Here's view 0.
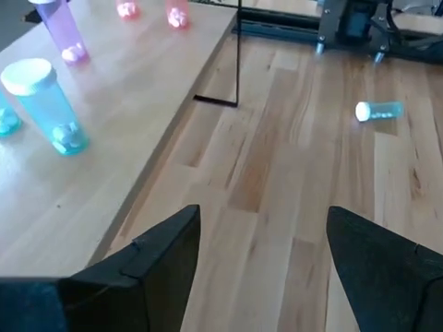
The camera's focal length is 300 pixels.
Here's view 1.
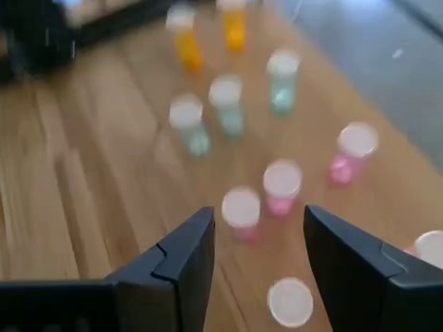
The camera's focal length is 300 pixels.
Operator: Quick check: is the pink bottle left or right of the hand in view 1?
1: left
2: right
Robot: 2
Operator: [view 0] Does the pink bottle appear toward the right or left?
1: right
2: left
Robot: 2
